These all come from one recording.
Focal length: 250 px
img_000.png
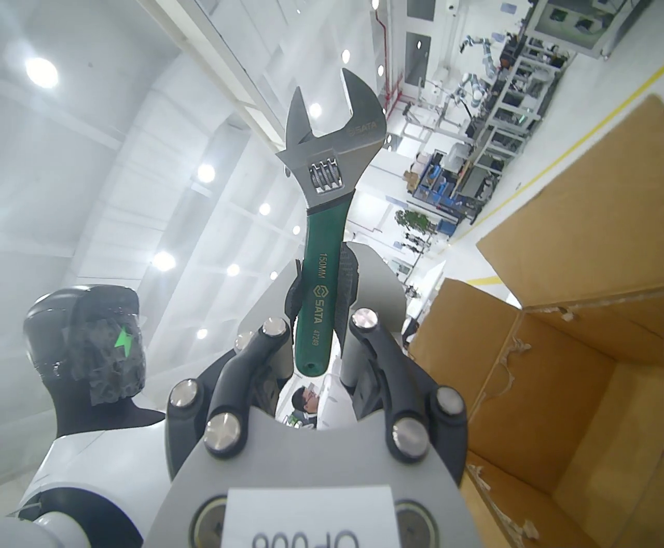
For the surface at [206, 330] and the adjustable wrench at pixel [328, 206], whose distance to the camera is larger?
surface at [206, 330]
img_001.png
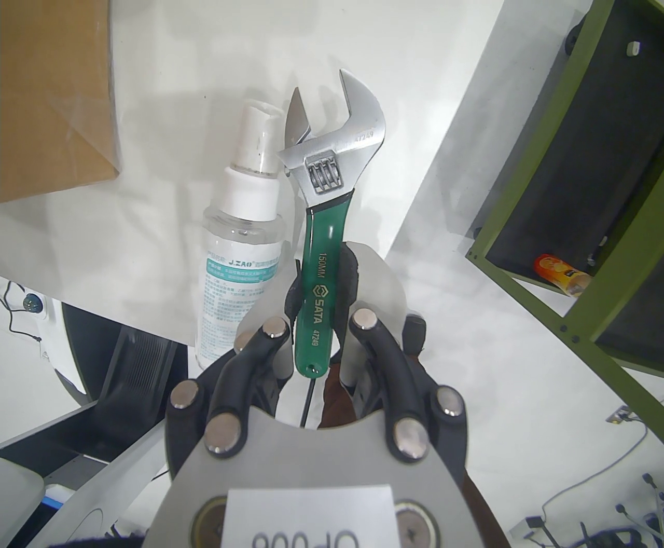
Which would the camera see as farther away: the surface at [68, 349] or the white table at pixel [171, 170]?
surface at [68, 349]
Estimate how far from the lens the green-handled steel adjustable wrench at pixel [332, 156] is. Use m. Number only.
0.11
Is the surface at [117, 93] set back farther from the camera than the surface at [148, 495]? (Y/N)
N.
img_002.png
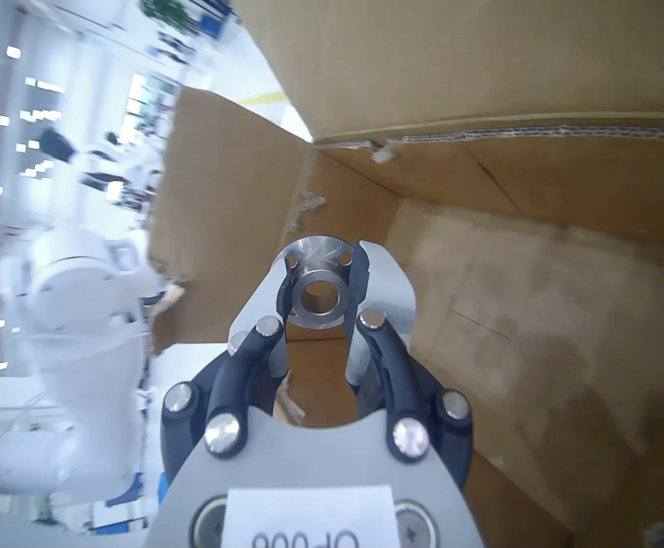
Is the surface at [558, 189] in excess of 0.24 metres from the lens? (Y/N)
N.
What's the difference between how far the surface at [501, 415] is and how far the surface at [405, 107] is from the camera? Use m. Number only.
0.07
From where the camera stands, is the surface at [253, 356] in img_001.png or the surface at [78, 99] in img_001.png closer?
surface at [253, 356] in img_001.png
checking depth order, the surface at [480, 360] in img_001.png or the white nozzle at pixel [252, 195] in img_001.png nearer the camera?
white nozzle at pixel [252, 195] in img_001.png
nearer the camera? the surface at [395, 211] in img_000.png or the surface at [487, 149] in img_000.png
surface at [487, 149] in img_000.png
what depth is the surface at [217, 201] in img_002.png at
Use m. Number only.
0.21
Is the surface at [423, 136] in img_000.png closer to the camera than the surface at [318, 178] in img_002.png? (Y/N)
N.
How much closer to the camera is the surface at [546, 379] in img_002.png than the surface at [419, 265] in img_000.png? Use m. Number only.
6.49
